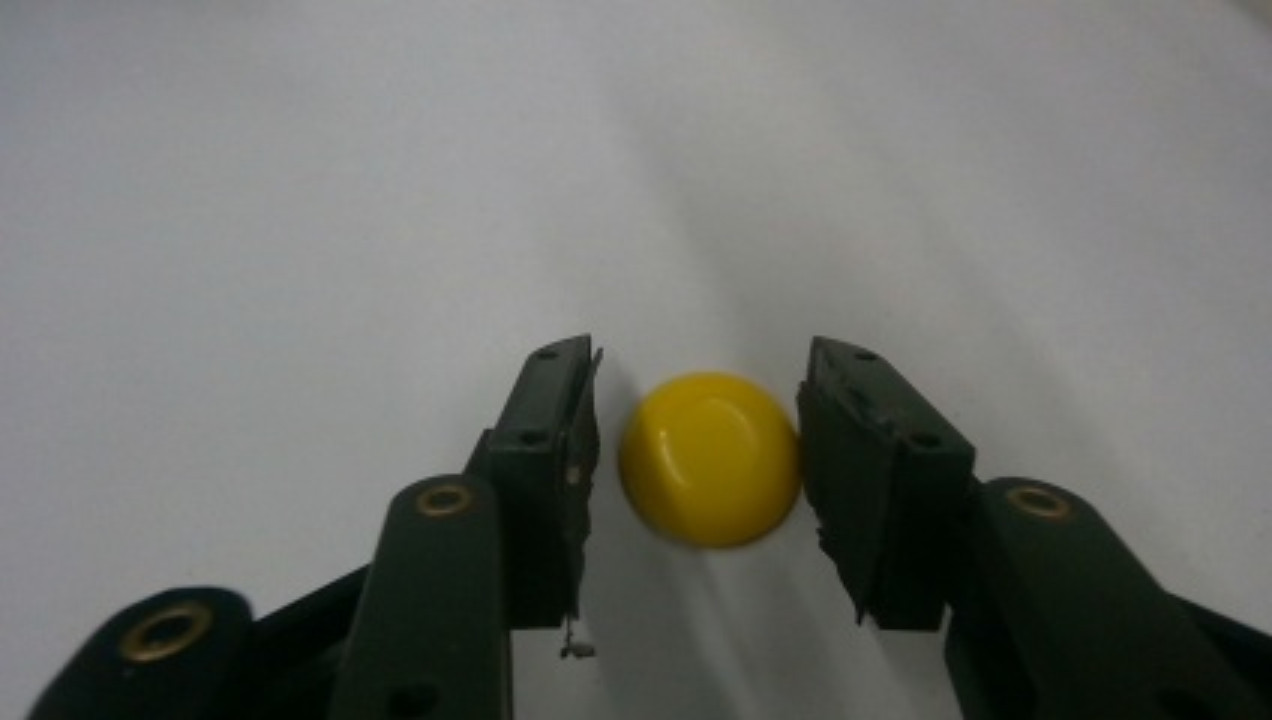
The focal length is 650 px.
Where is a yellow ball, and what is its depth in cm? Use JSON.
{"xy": [709, 454], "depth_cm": 8.9}
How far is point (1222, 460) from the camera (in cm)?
10.8
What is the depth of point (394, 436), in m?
0.110
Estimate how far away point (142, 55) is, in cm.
14.9
